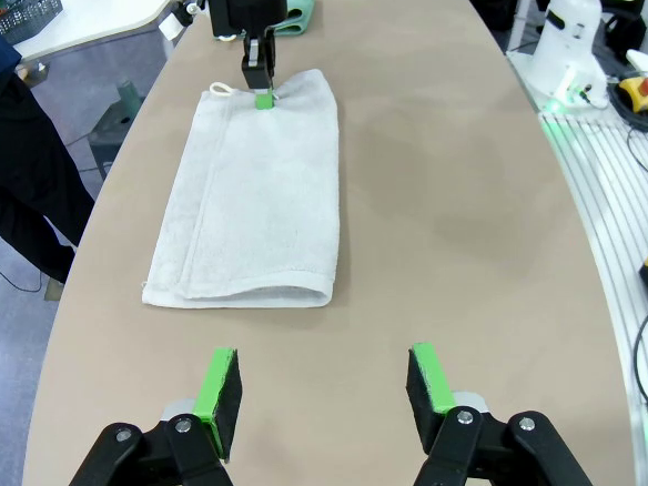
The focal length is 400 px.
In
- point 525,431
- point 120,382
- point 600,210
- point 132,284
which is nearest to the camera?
point 525,431

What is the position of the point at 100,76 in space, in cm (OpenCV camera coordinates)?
(-152.6, -115.5, 230.1)

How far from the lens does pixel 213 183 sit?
18.10 inches

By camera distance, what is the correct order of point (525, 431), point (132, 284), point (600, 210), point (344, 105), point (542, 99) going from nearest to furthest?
point (525, 431) < point (132, 284) < point (344, 105) < point (600, 210) < point (542, 99)

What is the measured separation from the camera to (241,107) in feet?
1.768

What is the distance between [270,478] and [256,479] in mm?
11

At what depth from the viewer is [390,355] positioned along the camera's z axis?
34.0 cm

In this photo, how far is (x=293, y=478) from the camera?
28.5 centimetres

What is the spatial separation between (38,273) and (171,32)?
60.95 inches

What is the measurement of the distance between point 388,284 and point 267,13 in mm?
327

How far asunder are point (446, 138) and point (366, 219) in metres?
0.169

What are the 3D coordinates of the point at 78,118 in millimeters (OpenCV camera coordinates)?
(-1492, -771, 2055)

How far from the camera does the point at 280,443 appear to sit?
302 mm

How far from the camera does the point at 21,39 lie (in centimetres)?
85.6

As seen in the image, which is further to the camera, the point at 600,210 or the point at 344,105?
the point at 600,210

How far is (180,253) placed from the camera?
409 mm

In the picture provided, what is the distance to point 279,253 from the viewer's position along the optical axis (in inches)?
15.83

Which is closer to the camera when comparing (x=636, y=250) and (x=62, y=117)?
(x=636, y=250)

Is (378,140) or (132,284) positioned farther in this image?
(378,140)

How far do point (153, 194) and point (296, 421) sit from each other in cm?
31.3

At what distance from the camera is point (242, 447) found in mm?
300

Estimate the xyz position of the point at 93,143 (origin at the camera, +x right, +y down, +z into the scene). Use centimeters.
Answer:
(-81.9, -36.0, 124.7)

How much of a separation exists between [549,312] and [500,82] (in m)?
0.387
